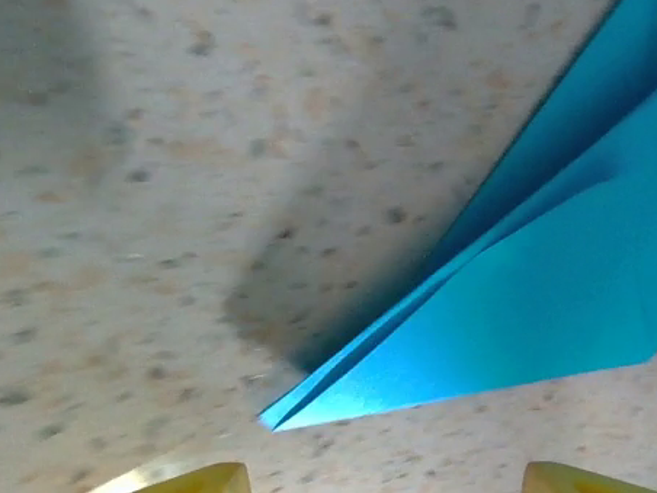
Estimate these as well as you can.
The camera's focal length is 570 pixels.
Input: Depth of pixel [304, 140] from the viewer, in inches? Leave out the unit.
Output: 3.8
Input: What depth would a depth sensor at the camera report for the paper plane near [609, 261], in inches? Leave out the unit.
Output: 5.4
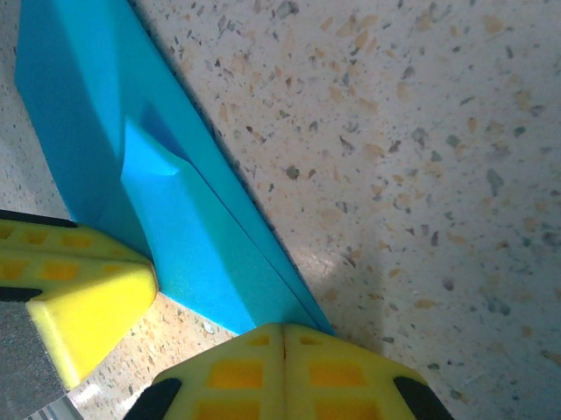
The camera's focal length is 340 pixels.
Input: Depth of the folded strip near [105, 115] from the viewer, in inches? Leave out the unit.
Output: 4.9
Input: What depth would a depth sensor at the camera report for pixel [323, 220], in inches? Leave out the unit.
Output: 3.2
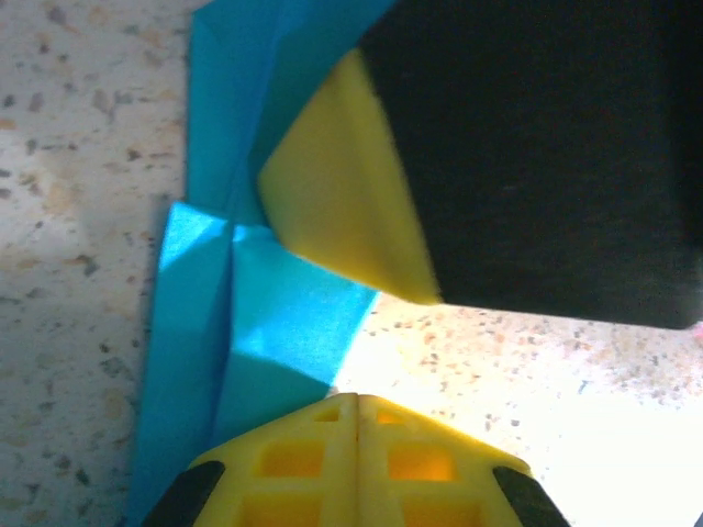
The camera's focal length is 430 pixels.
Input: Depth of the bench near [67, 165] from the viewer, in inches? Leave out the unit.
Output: 2.7
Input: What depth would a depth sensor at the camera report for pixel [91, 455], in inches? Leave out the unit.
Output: 2.8
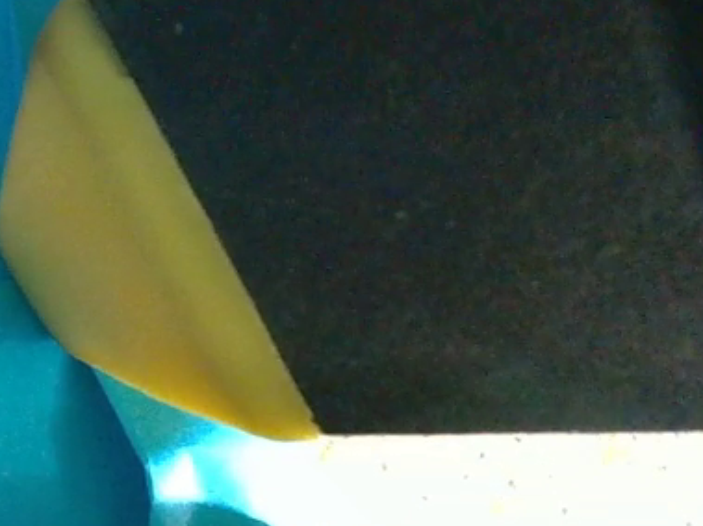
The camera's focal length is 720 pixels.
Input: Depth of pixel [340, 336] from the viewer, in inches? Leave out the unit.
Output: 2.0
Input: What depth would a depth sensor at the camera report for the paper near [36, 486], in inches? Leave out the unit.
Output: 3.0
